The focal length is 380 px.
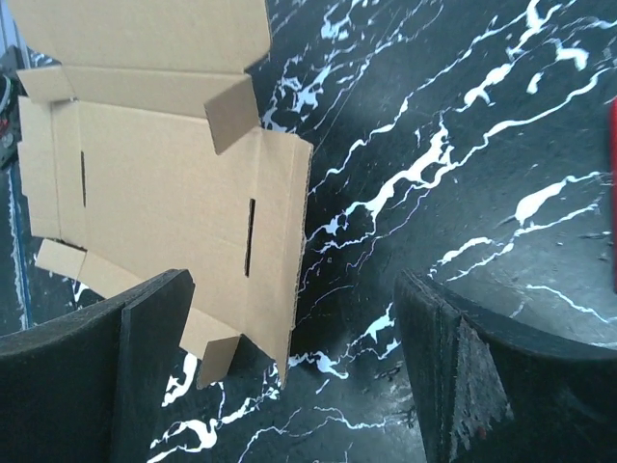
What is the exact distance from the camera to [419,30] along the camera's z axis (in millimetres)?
234

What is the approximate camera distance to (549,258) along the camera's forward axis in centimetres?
17.6

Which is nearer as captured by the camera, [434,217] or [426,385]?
[426,385]

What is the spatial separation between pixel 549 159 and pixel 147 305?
7.50 inches

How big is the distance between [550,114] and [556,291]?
89 millimetres

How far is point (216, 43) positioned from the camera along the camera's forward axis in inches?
7.50

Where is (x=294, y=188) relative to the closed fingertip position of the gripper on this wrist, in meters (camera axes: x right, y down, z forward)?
(0.001, -0.039, 0.036)

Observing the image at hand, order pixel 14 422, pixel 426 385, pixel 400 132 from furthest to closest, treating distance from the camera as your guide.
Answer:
pixel 400 132, pixel 426 385, pixel 14 422

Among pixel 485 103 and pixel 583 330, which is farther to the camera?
pixel 485 103

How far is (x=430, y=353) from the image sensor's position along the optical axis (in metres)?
0.106

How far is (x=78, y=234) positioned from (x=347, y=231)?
25.6 centimetres

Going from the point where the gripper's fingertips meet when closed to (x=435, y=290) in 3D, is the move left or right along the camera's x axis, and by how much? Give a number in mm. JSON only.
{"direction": "right", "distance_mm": 46}

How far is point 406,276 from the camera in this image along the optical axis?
0.134 metres

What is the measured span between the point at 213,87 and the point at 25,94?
428mm

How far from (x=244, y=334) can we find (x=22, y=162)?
272 millimetres

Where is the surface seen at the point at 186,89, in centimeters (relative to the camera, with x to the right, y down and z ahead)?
(-7.3, -8.7, 22.4)

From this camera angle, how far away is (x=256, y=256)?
221 millimetres

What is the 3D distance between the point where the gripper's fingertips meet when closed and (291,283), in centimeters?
4.1

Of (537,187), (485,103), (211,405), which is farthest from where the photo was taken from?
(211,405)

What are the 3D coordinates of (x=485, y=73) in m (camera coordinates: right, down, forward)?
(0.098, -0.090, 0.209)

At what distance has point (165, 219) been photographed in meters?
0.271

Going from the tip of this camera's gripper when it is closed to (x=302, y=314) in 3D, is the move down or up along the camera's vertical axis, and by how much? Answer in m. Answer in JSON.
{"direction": "down", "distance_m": 0.032}

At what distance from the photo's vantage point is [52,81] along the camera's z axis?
0.971 ft

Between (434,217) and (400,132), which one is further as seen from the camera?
(400,132)

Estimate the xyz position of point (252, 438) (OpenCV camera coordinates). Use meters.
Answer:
(-0.035, 0.123, 0.228)

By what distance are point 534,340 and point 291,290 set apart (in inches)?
5.01

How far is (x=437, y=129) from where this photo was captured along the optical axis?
21.5 centimetres
